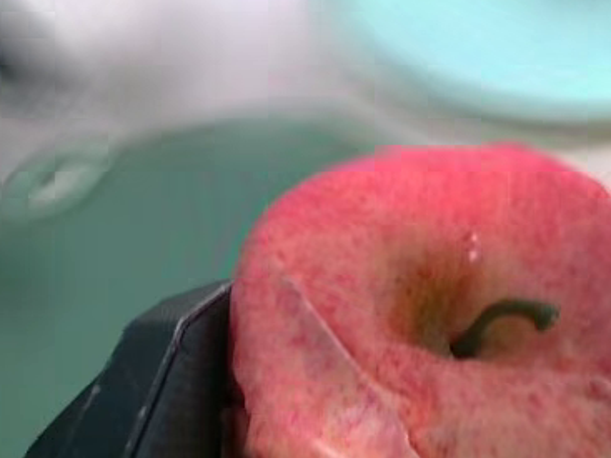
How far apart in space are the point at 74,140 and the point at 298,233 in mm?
198

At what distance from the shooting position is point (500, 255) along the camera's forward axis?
87 mm

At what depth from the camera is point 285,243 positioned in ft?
0.273

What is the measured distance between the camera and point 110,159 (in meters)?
0.248

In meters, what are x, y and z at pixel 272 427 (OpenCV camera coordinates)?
(-0.004, 0.021, 0.071)

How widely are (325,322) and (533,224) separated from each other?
34 mm

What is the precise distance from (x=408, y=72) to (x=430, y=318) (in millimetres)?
194

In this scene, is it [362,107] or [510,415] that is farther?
[362,107]

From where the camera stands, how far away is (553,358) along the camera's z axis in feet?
0.247

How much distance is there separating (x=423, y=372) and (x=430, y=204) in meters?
0.028

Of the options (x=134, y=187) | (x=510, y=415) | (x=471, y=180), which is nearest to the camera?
(x=510, y=415)

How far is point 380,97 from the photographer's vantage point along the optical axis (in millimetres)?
256

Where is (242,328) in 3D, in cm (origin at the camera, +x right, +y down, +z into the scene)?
(-0.7, 1.2, 7.9)

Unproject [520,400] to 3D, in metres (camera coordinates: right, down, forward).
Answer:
(0.023, 0.019, 0.069)

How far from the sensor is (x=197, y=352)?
76 mm

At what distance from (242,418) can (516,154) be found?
0.188 feet

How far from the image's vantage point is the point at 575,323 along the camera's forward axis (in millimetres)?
77

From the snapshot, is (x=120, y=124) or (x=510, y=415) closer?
(x=510, y=415)

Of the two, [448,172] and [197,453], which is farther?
[448,172]

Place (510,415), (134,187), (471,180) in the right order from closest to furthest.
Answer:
(510,415) → (471,180) → (134,187)

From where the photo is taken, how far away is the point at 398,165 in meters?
0.096

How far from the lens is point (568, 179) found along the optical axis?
0.298ft

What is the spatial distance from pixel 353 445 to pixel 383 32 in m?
0.247
